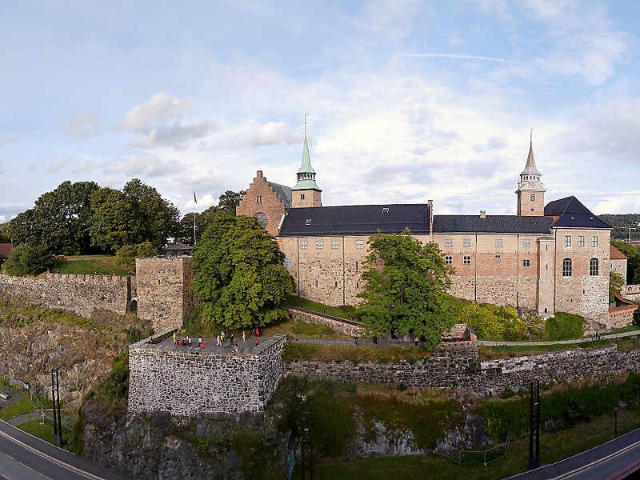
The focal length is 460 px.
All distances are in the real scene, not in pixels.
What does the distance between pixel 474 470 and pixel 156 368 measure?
20.1m

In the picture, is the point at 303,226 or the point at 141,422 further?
the point at 303,226

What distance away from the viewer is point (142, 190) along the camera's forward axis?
5350cm

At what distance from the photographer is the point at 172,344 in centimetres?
3033

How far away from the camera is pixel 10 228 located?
5062 cm

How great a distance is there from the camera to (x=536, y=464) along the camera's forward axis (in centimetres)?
2717

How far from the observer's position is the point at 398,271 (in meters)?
32.0

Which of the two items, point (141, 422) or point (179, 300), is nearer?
point (141, 422)

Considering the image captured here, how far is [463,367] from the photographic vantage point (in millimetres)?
30766

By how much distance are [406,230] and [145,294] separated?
2125 centimetres

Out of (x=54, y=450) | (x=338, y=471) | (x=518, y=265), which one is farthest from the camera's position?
(x=518, y=265)

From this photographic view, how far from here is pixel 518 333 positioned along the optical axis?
38219 millimetres

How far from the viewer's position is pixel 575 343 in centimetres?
3466

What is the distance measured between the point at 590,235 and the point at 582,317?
24.8 ft

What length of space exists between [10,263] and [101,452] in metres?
26.2

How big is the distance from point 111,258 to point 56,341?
35.2 ft

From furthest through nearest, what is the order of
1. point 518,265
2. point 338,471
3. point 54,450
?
point 518,265 → point 54,450 → point 338,471

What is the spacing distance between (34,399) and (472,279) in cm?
4048

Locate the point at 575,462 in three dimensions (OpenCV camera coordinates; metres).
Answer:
(15.23, 13.23, 27.44)

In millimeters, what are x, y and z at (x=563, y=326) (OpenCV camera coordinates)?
(21496, 7589, 40625)

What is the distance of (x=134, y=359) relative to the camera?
2959 cm

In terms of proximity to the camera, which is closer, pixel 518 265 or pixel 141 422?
pixel 141 422

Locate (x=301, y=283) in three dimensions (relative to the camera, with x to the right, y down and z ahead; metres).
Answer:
(-1.90, 4.41, 46.56)
